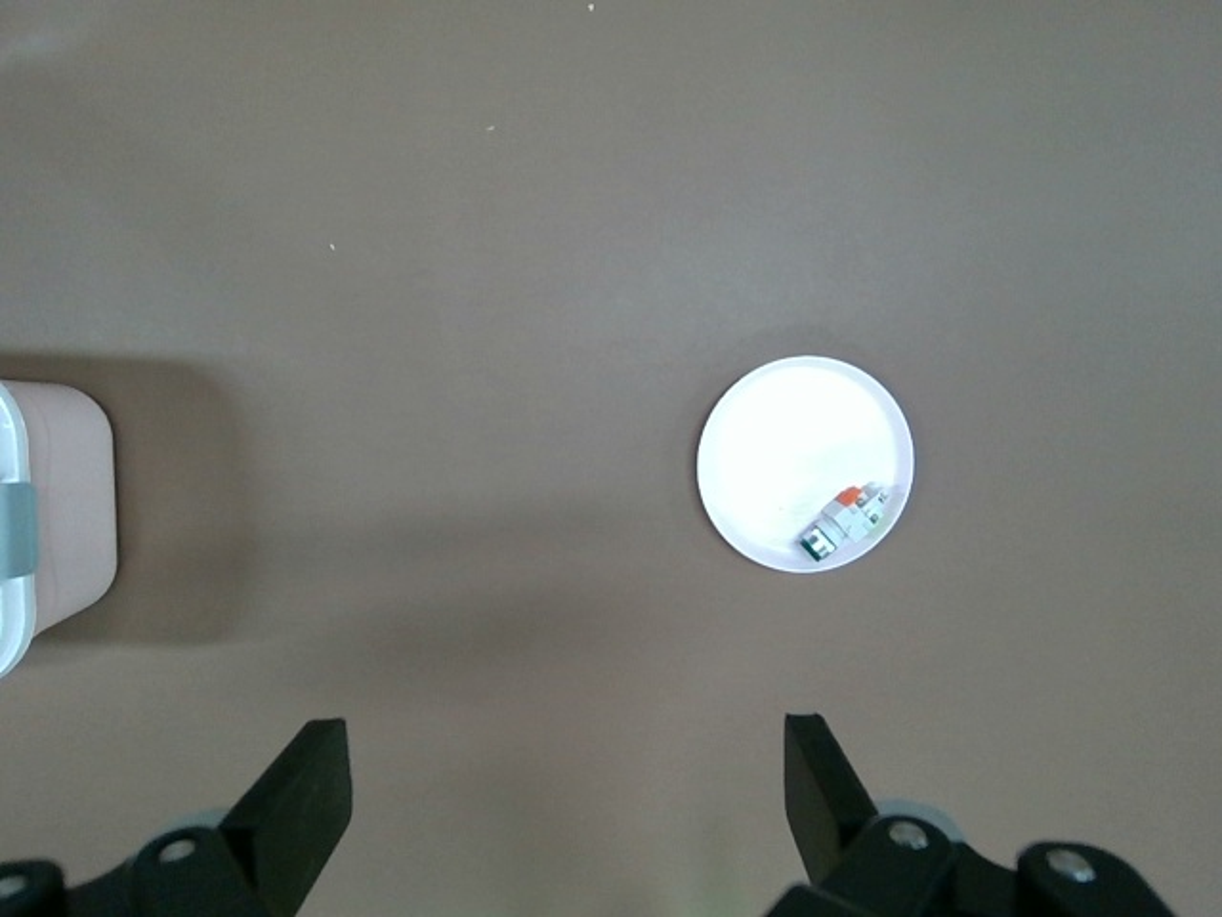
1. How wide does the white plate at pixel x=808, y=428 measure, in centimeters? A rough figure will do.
18 centimeters
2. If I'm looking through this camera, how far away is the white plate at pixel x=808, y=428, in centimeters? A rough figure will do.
64 centimeters
